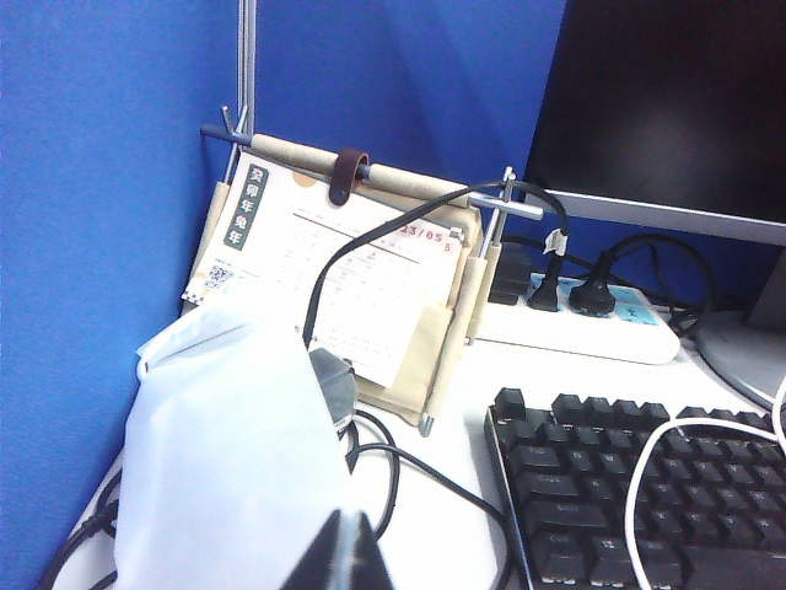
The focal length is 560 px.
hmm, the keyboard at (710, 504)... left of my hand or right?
Should be right.
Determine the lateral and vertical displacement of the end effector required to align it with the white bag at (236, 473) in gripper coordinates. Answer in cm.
Shift 6.3 centimetres to the left and 10.1 centimetres down.
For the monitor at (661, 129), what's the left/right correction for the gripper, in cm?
Roughly 18.0 centimetres to the right.
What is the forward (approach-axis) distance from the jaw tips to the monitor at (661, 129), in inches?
12.7 inches in the pointing direction.
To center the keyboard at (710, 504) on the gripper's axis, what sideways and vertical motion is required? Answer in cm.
Aligning the claw with the keyboard at (710, 504) in gripper coordinates takes 17.0 centimetres to the right and 16.1 centimetres down.
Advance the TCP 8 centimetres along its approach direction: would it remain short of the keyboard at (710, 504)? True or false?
True
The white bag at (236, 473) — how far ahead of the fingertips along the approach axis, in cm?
Around 10.6 centimetres to go.
